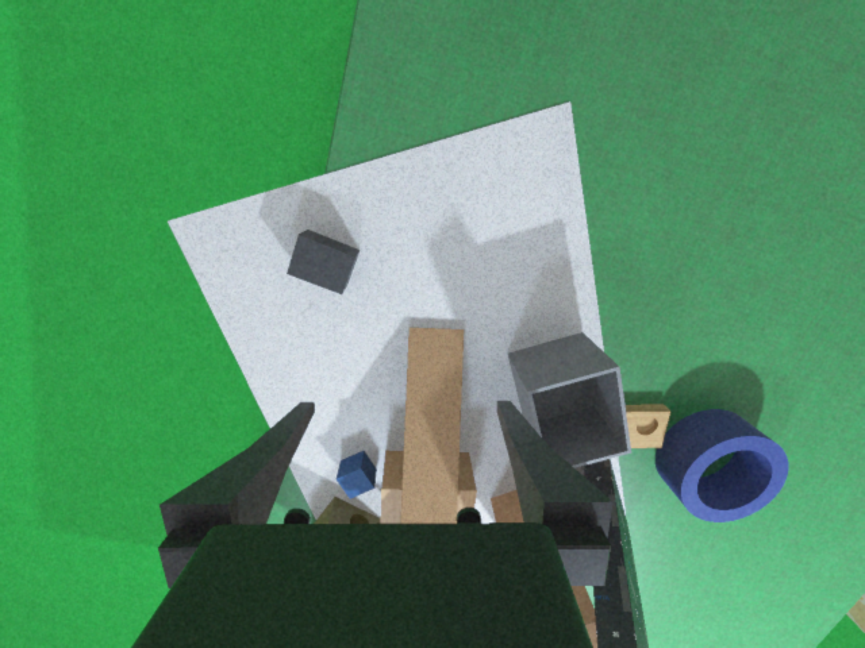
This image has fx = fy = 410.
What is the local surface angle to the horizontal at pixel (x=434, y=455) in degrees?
About 22 degrees.
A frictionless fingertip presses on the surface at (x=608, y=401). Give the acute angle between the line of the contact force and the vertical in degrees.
About 90 degrees.
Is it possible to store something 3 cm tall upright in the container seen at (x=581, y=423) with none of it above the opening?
Yes.
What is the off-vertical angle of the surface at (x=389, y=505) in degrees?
About 90 degrees.
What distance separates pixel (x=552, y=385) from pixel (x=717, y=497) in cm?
About 28 cm.
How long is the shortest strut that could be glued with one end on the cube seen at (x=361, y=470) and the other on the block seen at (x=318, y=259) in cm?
About 18 cm.
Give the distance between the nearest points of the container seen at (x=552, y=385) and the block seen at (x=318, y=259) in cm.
About 17 cm.
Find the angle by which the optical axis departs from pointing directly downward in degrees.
About 21 degrees.
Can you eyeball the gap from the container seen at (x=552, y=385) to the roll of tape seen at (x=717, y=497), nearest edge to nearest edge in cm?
About 9 cm.
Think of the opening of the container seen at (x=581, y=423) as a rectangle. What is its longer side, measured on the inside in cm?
About 8 cm.
